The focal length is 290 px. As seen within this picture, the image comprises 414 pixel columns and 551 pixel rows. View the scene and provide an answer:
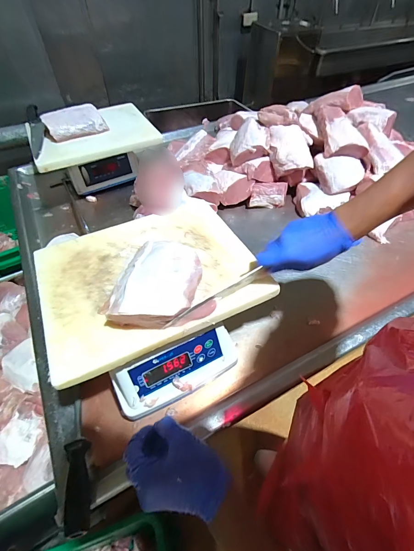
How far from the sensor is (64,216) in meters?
0.96

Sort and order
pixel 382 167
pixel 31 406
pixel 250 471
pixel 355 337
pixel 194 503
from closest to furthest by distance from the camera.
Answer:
pixel 194 503
pixel 355 337
pixel 31 406
pixel 382 167
pixel 250 471

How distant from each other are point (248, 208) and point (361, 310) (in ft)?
1.52

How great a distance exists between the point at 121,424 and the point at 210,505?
0.27 metres

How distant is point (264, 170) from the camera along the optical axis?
0.90 metres

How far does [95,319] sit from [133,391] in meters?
0.14

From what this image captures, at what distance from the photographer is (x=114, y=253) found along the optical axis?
0.57 meters

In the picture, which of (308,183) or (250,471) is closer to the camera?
(308,183)

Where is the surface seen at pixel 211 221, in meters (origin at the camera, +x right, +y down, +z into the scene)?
(0.009, -0.118, 0.625)

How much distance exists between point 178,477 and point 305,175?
0.93 meters

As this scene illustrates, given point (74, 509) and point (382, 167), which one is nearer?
point (74, 509)

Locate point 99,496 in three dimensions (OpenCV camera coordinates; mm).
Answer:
(-163, 336, 438)

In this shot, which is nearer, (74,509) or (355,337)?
(74,509)

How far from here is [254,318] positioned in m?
0.68

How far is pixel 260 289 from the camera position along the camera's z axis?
1.621 ft

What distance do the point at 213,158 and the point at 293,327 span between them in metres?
0.64

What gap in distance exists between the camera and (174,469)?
31.7 cm

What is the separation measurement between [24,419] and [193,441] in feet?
1.82

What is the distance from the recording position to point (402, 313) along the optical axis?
646mm

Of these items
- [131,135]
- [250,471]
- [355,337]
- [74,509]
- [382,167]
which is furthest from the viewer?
[250,471]

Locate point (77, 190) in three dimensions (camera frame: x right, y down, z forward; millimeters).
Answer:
(-444, -294, 990)

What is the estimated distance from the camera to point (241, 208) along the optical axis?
0.94 metres

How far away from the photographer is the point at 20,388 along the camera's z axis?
28.21 inches
